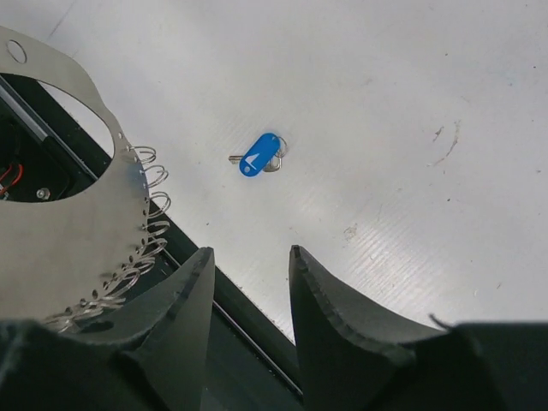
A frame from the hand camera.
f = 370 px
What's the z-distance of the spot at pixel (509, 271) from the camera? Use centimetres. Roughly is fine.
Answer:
32 cm
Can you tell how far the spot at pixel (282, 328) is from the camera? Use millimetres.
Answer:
357 mm
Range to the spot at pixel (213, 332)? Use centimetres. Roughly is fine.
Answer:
37 cm
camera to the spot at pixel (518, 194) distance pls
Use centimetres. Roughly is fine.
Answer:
32 cm
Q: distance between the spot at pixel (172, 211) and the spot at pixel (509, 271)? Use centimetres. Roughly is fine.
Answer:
31 cm
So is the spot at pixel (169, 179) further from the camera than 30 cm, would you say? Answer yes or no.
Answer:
Yes
